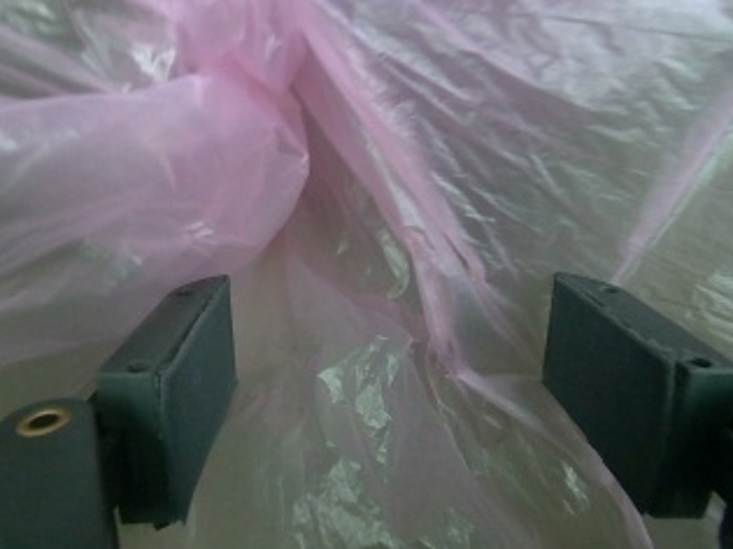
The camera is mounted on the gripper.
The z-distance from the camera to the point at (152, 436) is 0.066 metres.
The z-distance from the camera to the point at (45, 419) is 0.063 metres.
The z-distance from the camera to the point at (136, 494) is 0.068 metres.
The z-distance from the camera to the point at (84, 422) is 0.061 metres.
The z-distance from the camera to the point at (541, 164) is 0.151 metres.
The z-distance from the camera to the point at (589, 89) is 0.150 metres.
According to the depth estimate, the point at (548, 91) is 0.148 metres from the camera.
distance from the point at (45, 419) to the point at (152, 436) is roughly 0.013 metres
